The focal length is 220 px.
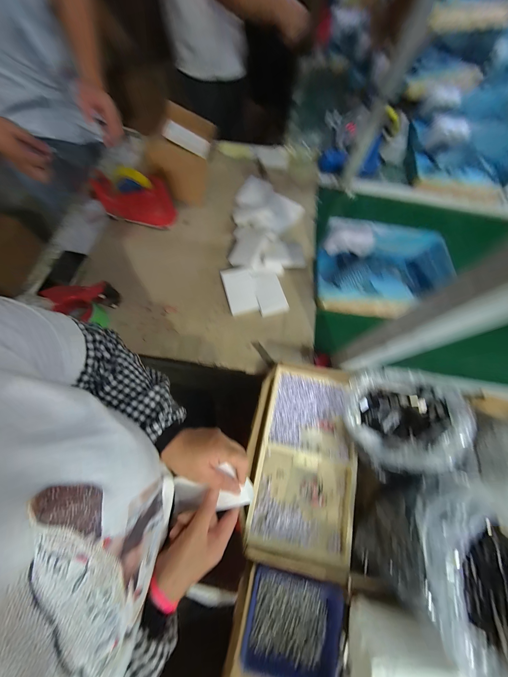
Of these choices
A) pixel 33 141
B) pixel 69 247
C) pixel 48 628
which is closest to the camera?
pixel 48 628

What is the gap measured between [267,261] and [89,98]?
0.69 metres

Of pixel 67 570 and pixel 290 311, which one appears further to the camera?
pixel 290 311

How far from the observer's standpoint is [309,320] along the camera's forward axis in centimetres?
56.6

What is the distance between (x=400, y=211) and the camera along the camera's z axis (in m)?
0.76

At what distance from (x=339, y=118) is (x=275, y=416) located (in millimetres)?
1185

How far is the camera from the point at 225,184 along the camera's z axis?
760 mm

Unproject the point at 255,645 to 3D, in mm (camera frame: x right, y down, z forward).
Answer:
(3, 478, 338)

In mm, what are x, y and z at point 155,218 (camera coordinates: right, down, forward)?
(-286, -350, 633)

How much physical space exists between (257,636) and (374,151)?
3.893ft

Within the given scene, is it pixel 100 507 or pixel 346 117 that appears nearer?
pixel 100 507

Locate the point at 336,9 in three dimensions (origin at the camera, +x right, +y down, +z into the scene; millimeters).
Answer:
(366, -1458, 962)

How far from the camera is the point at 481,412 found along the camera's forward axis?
0.49m

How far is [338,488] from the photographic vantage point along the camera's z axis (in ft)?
1.42

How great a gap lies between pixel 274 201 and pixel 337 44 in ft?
3.53

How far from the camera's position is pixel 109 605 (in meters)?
0.17

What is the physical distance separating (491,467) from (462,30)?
123.4 centimetres

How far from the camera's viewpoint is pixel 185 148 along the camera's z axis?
641 millimetres

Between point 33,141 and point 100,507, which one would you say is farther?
point 33,141

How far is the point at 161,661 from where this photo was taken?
210mm

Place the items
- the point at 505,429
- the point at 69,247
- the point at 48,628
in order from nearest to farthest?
the point at 48,628, the point at 505,429, the point at 69,247

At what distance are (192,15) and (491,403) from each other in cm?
143.0

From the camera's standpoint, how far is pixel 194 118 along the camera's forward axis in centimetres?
73.3
